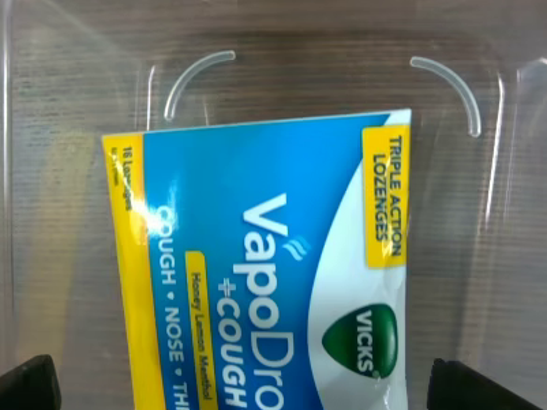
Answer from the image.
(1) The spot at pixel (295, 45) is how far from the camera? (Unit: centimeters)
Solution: 14.6cm.
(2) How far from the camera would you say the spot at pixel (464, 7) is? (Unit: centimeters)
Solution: 14.1cm.
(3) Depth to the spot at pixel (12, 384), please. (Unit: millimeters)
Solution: 74mm.
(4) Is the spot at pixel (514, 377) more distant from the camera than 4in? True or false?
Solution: True.
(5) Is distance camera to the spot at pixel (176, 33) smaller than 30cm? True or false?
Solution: True.
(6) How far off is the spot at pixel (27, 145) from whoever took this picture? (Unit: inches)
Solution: 6.2in.
